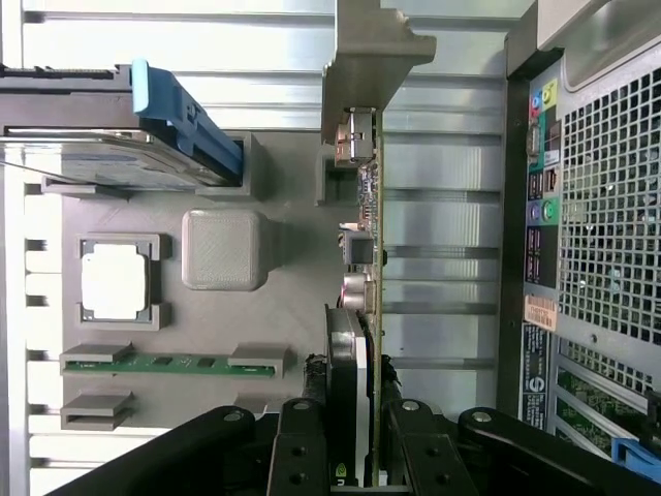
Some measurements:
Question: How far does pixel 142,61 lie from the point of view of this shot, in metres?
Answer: 0.120 metres

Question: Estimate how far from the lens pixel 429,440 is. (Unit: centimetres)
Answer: 8.8 centimetres

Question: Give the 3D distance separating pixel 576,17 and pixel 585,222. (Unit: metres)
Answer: 0.100 metres

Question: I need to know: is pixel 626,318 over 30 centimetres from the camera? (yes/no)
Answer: No

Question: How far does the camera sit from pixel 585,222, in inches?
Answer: 8.2 inches

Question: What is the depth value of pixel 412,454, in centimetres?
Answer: 8.3 centimetres

